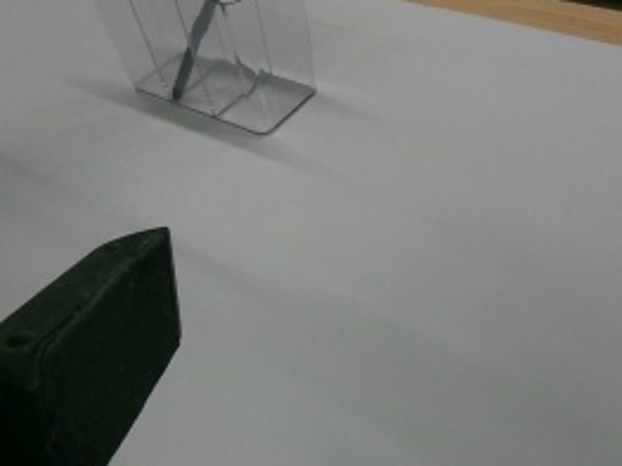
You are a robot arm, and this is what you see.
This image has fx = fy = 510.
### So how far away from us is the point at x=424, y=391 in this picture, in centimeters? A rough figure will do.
20

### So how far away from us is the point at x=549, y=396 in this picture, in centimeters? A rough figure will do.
19

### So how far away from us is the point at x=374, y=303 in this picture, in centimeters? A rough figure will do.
23

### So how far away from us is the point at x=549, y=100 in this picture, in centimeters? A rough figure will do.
31

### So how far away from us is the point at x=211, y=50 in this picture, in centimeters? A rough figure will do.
29

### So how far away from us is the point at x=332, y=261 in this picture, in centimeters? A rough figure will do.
25

